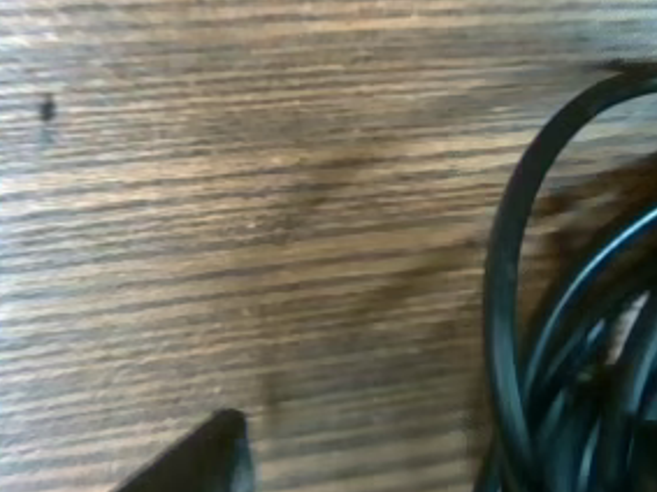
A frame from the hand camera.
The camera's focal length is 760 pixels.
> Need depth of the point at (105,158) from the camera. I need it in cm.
9.3 centimetres
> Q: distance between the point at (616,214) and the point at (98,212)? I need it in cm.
6.9 centimetres
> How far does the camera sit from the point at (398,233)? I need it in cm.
10.1 centimetres
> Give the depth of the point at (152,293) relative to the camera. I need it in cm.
10.1 centimetres
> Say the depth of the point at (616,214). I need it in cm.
10.3 centimetres
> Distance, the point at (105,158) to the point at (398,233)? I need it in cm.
3.7 centimetres
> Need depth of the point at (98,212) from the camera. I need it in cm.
9.6 centimetres
